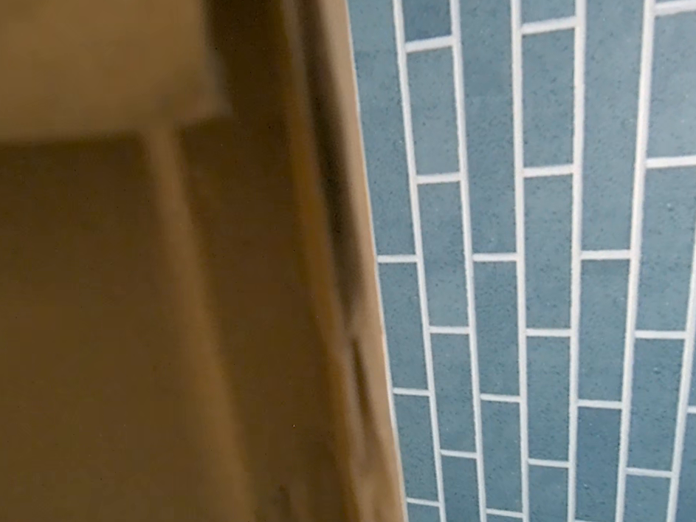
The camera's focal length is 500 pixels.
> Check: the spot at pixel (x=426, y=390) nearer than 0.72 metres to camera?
Yes.
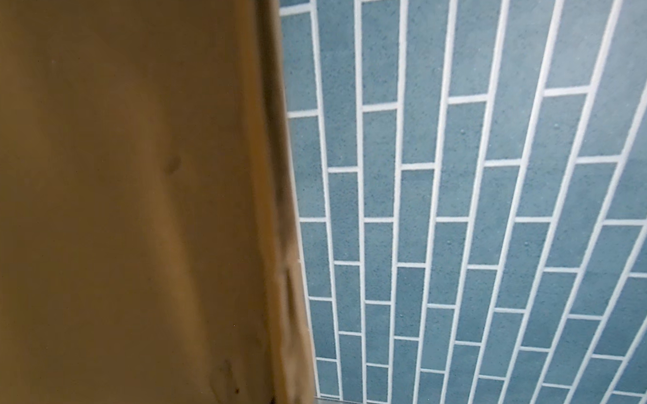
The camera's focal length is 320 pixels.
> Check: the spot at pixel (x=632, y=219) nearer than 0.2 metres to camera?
No.
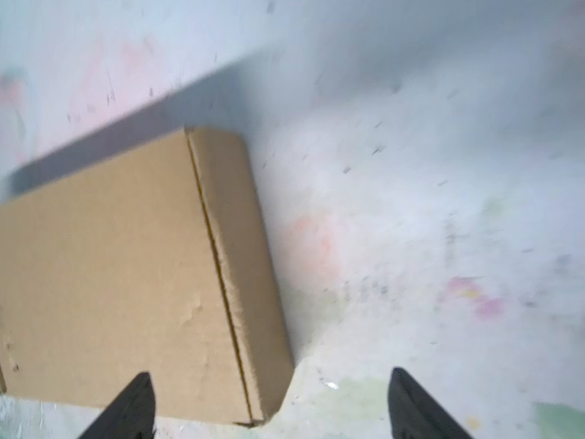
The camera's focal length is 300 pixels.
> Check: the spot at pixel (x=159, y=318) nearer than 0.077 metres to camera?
No.
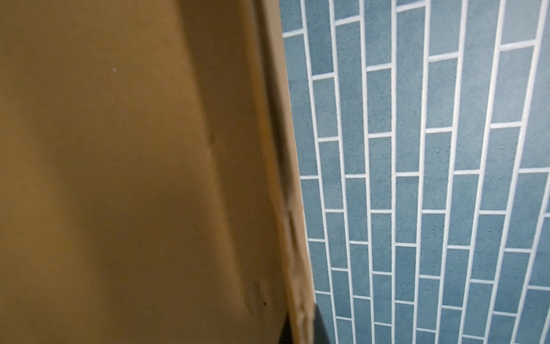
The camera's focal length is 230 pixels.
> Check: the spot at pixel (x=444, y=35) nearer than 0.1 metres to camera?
No.
